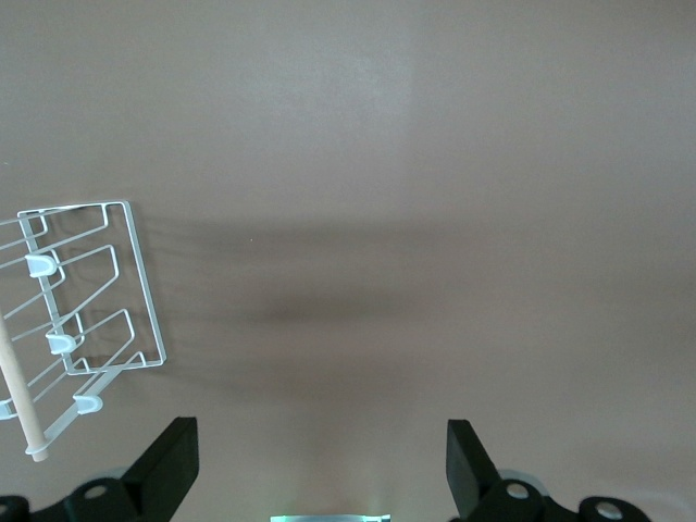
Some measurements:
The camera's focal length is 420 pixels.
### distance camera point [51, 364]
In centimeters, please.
Maybe 55.5 cm.

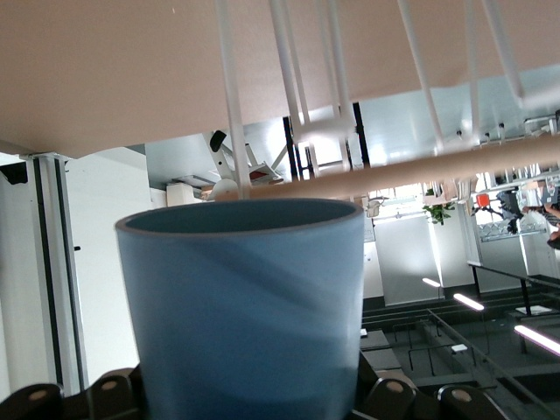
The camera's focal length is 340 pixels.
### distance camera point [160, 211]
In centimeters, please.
Maybe 11.8 cm.

